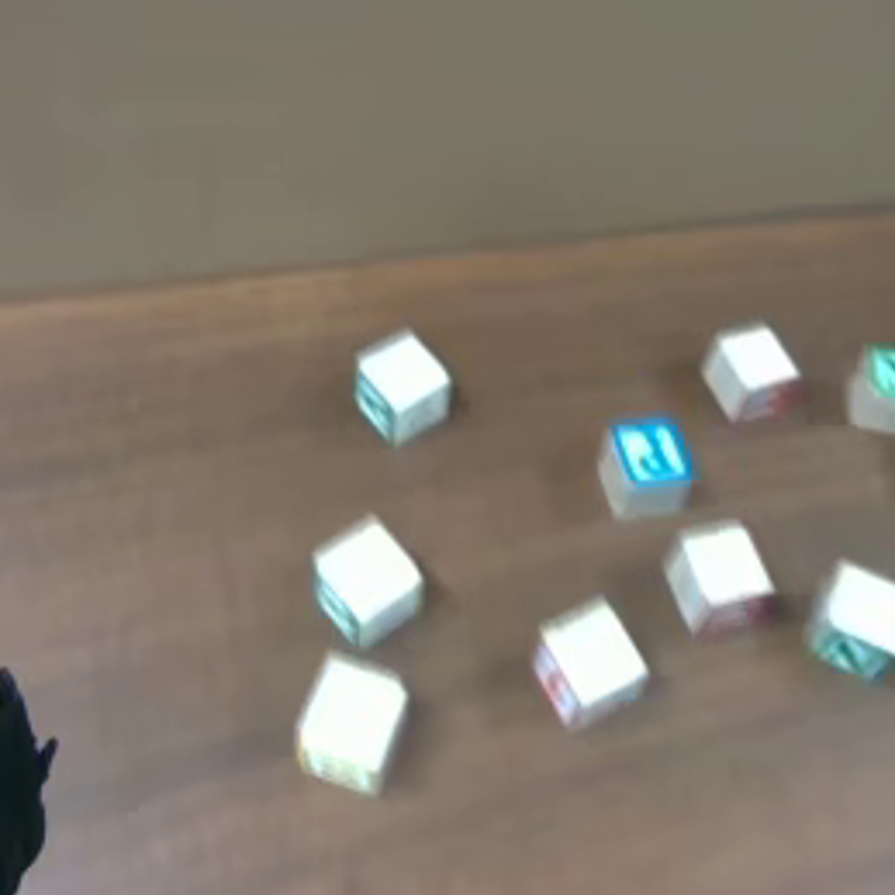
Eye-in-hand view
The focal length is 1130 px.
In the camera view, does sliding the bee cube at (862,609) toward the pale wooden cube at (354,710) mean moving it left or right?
left

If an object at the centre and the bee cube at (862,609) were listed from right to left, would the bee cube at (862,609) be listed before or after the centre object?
before

